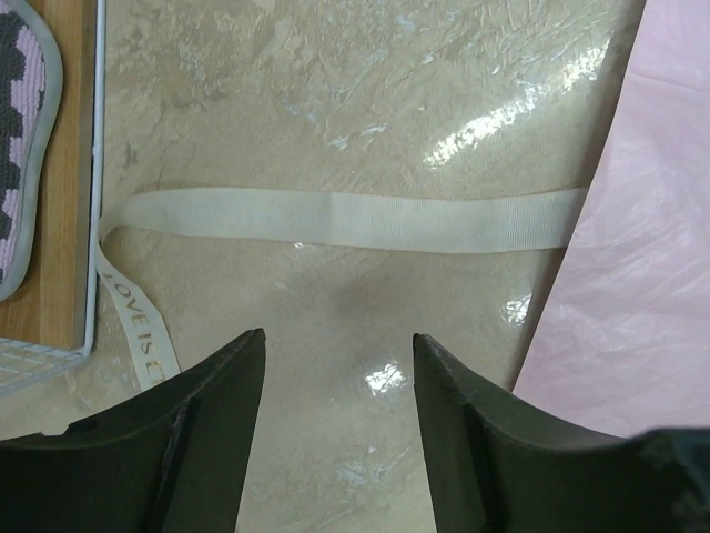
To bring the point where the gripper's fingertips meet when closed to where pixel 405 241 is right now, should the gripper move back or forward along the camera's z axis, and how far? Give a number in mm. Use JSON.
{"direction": "forward", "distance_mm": 58}

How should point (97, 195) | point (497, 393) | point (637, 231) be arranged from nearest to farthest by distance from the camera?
point (497, 393), point (637, 231), point (97, 195)

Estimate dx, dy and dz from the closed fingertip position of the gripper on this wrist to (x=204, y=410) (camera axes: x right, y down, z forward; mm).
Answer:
(-24, 4, -60)

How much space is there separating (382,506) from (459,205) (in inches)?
6.37

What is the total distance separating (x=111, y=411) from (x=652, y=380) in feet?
0.71

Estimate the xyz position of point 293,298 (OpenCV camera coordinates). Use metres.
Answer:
(-0.035, 0.014, 0.219)

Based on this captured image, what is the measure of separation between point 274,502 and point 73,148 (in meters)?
0.21

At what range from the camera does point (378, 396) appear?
0.22 m

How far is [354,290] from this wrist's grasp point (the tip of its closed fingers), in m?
0.07

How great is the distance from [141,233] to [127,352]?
0.07m

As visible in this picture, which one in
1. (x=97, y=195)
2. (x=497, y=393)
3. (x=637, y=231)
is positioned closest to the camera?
(x=497, y=393)

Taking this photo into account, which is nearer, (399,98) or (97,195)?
(399,98)

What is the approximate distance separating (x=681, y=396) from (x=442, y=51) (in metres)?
0.19

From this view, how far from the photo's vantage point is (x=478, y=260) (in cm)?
20.3

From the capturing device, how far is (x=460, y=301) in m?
0.21

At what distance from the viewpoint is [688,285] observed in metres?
0.19

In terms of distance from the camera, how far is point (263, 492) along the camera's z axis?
9.37 inches

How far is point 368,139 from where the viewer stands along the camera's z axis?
203mm

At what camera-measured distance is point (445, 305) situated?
209 millimetres

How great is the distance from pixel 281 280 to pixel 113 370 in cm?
11.3

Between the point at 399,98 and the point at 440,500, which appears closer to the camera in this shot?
the point at 440,500

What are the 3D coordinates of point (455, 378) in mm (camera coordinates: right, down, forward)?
(22, 25, 100)

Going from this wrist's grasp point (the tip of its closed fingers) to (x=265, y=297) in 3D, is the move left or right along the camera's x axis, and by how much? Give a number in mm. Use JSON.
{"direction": "left", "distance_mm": 41}

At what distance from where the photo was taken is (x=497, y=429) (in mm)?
70

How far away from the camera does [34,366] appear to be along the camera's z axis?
0.21 metres

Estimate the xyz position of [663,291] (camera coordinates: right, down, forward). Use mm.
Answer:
(134, 10, 190)
